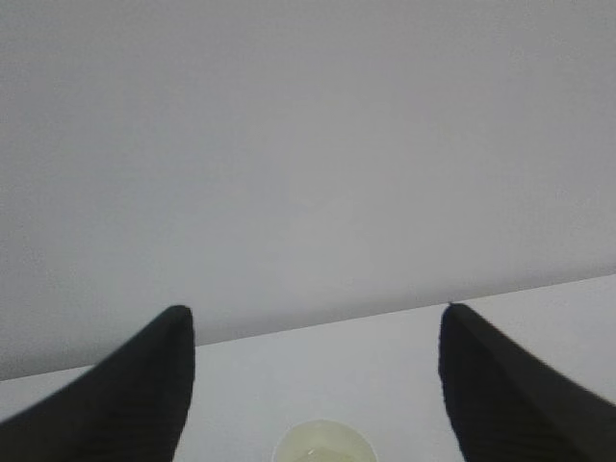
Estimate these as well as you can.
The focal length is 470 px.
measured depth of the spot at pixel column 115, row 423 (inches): 3
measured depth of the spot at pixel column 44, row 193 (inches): 17
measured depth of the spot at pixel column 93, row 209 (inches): 17
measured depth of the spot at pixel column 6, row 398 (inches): 18
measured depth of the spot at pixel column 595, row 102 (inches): 18
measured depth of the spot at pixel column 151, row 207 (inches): 18
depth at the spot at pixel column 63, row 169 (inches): 16
